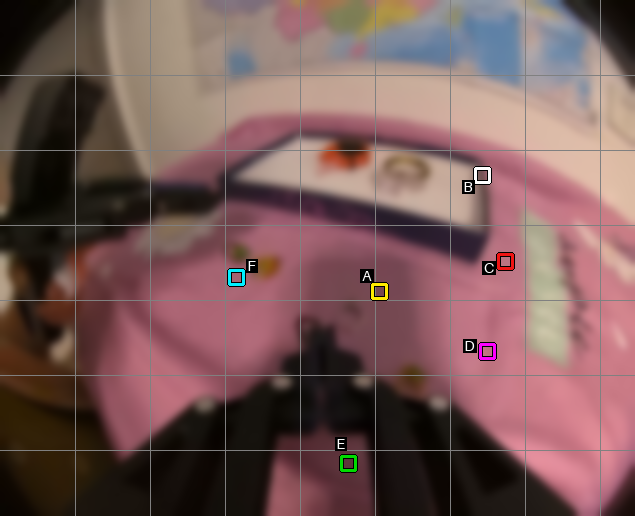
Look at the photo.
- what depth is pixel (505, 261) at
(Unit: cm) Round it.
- 17 cm.
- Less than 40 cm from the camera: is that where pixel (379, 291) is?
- Yes.
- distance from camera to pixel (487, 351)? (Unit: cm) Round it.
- 12 cm.
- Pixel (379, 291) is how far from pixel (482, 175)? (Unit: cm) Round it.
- 21 cm.
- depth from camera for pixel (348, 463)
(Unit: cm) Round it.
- 9 cm.
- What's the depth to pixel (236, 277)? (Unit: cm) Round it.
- 19 cm.
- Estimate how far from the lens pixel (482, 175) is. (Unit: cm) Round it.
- 22 cm.
